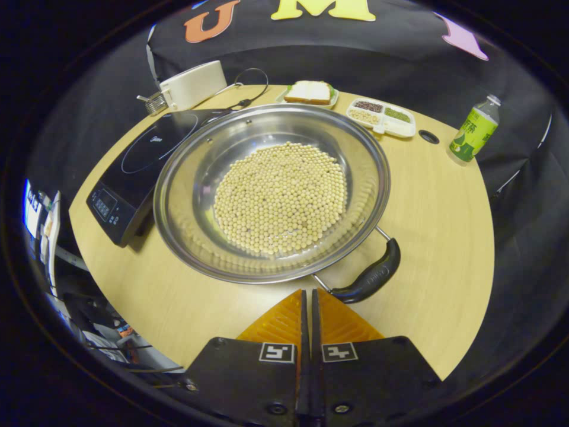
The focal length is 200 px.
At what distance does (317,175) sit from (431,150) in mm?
285

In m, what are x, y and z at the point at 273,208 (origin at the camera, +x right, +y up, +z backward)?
(-0.013, 0.007, -0.228)

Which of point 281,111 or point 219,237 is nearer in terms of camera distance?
point 219,237

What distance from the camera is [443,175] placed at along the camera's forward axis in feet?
0.841

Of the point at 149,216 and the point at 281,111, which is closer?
the point at 281,111

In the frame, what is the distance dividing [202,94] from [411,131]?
2.070 ft

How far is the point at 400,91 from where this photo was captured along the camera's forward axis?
0.420 meters

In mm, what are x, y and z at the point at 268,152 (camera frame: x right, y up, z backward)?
(-25, 100, -261)

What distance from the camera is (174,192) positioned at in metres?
0.208

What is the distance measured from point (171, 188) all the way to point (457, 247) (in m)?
0.400

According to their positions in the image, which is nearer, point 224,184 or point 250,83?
point 224,184

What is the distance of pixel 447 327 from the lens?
0.431 feet

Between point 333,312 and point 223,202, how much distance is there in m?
0.193

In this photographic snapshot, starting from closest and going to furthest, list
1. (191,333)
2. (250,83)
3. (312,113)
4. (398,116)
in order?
(191,333), (312,113), (398,116), (250,83)

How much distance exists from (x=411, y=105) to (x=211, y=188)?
683 millimetres

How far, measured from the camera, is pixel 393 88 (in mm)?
425

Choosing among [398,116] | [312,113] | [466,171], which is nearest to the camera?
[312,113]

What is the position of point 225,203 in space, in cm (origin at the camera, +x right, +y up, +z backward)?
(-7.6, 1.4, -23.6)

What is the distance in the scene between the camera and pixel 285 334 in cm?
8.1

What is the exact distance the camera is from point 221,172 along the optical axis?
0.256 meters

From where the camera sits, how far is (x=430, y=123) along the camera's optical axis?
1.164ft

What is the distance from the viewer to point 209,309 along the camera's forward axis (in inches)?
7.54

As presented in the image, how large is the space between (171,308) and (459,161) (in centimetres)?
59.0
